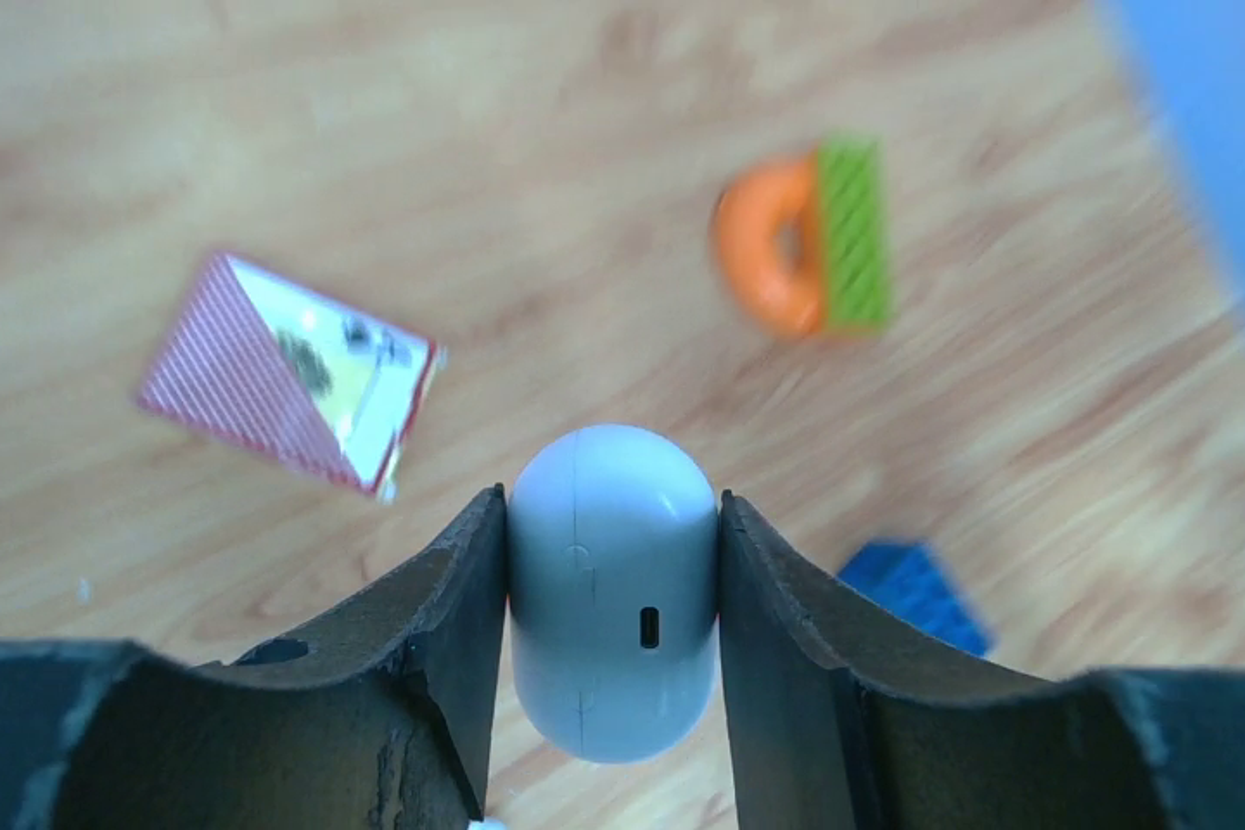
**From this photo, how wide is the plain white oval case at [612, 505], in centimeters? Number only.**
4

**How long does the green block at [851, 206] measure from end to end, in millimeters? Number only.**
97

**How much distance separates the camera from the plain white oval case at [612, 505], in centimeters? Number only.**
13

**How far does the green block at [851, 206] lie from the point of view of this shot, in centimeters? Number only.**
37

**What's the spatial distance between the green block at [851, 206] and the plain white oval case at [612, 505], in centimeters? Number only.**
30

